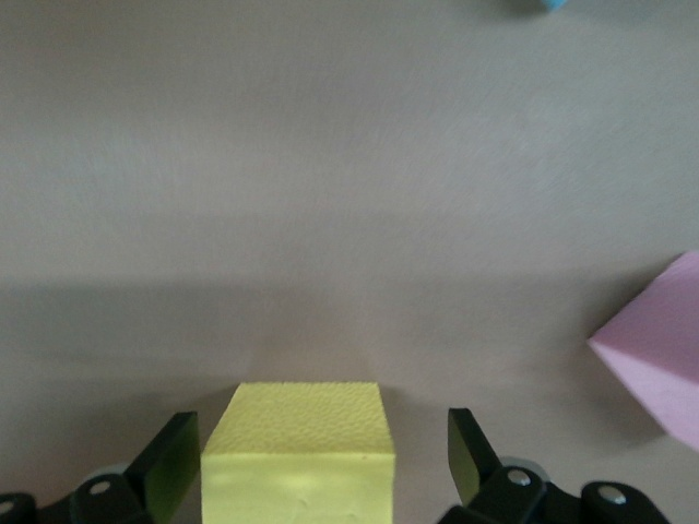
Suppose the planner flips the frame vertically. Which side, right or left, holds the pink block near (647, 344)? -> right
To start with the leftmost of the two items in the image, which should the arm pick up, the pink block near (647, 344) or the yellow block near (299, 452)? -> the yellow block
